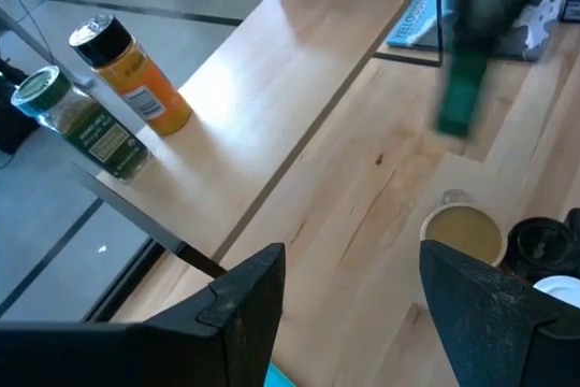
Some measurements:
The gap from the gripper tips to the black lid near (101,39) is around 301 mm.
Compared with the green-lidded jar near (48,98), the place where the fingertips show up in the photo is lower.
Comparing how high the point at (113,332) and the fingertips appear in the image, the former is lower.
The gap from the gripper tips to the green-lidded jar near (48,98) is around 290 mm.
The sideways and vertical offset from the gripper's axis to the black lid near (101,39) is 191 mm left and 81 mm up.
